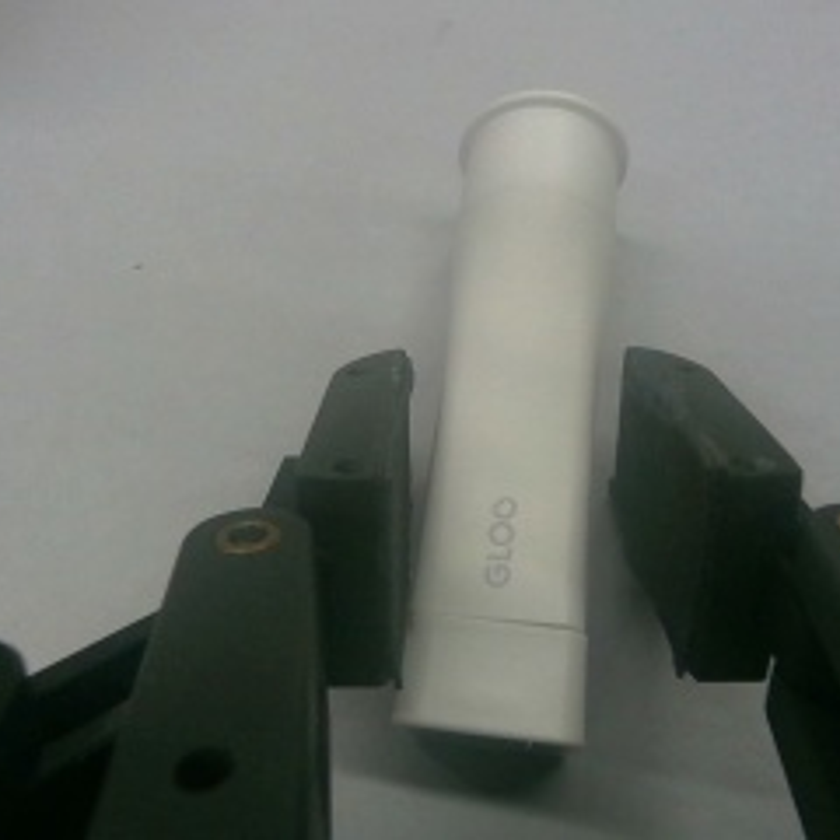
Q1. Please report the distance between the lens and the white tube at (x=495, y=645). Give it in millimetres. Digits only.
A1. 81

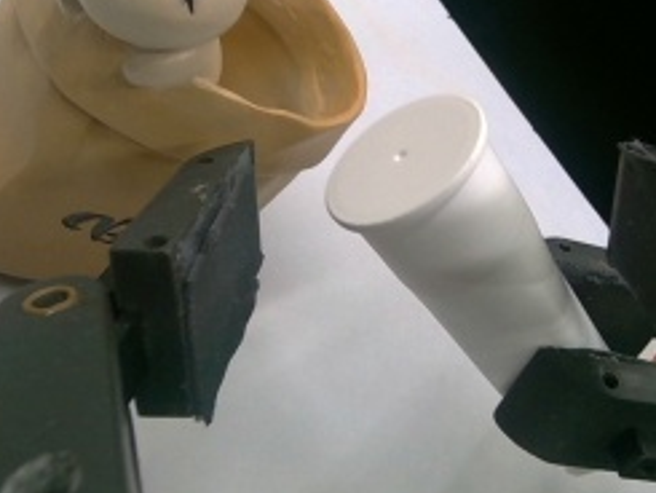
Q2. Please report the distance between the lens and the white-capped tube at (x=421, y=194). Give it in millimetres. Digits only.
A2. 82

